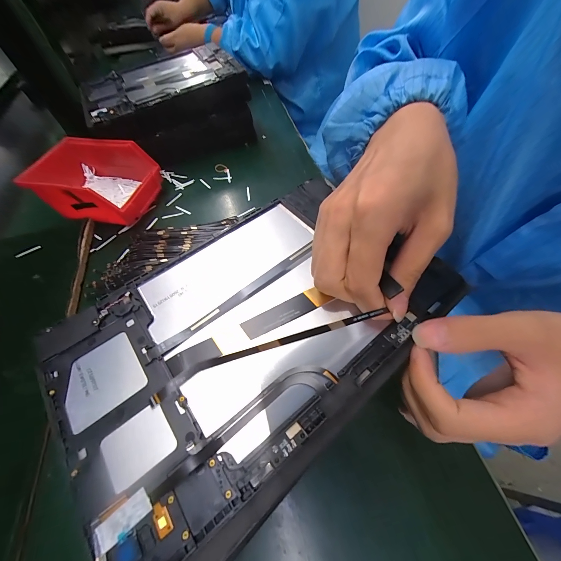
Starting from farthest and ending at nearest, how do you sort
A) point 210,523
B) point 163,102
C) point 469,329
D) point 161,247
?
point 163,102 > point 161,247 > point 469,329 > point 210,523

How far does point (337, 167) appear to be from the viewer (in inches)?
8.25

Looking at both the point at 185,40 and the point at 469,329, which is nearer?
the point at 469,329

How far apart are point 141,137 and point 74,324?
350 millimetres

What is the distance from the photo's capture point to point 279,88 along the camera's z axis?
646 mm

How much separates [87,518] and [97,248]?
0.331 meters

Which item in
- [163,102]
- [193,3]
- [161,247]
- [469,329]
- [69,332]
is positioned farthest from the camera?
[193,3]

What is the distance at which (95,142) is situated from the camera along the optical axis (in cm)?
37.1

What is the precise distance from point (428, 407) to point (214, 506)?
0.111 m

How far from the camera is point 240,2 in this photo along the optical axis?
2.044 feet

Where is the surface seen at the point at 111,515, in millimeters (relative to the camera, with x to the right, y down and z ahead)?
(-74, 103, 111)

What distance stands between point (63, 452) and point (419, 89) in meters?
0.289

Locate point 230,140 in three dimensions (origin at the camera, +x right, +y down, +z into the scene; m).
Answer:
(-0.088, -0.247, 0.445)

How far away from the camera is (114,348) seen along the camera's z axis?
15.5 centimetres

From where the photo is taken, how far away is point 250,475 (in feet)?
0.384

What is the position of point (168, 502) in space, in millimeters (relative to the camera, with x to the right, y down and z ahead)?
(-50, 99, 112)

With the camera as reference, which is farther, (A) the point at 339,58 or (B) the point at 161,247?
(A) the point at 339,58

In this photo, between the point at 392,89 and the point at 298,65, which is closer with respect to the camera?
the point at 392,89

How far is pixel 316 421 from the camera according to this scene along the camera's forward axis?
12.7cm

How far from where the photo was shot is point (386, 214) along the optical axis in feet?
0.387

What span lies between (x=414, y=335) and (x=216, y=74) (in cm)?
47.2

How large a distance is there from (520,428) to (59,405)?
0.763ft

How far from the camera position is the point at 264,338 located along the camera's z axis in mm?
153
